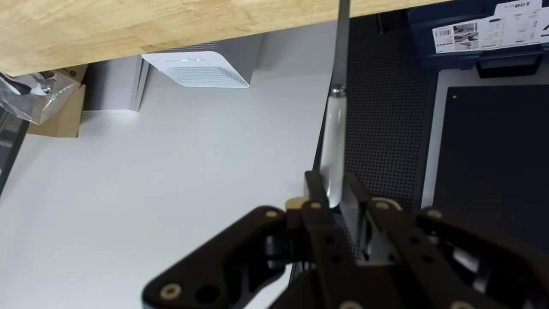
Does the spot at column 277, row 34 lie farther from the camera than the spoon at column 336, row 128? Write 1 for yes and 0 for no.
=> 1
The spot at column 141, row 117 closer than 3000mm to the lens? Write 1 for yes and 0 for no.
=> 1
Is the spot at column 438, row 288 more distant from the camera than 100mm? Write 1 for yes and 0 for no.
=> 0
